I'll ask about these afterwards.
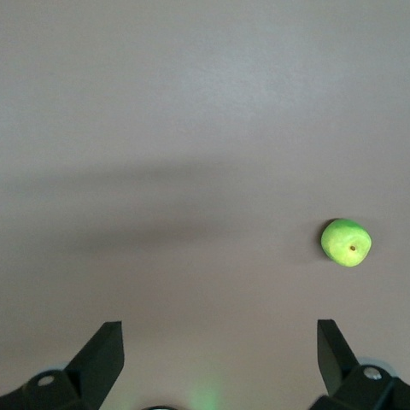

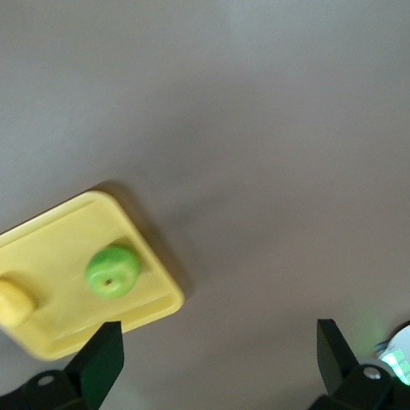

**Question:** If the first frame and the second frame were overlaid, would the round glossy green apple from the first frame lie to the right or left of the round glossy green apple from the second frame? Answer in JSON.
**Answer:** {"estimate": "right"}

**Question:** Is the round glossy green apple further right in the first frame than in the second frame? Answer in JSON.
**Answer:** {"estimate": "yes"}

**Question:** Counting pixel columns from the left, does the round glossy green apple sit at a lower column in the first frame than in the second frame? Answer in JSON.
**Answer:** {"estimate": "no"}

